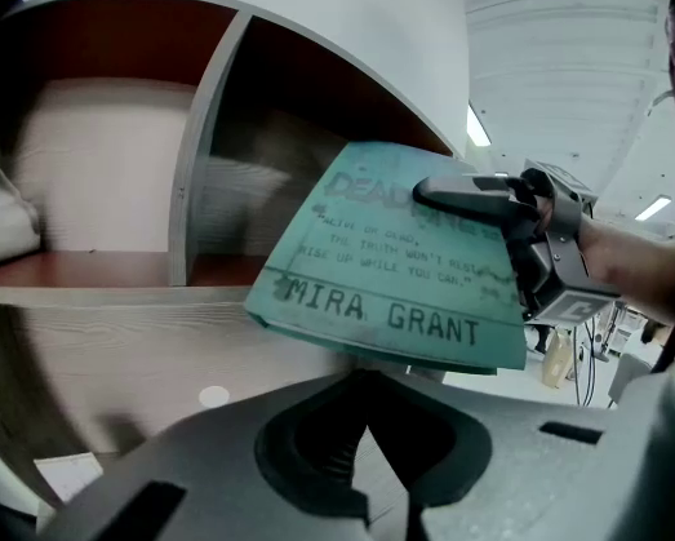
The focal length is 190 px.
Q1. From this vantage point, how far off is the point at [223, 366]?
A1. 26 centimetres

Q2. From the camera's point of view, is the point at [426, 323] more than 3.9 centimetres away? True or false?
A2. True

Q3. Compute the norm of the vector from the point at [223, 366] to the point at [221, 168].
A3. 27 centimetres

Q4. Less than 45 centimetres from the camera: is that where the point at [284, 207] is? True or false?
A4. True

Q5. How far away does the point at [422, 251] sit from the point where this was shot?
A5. 12 centimetres

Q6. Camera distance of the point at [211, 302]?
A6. 12 centimetres

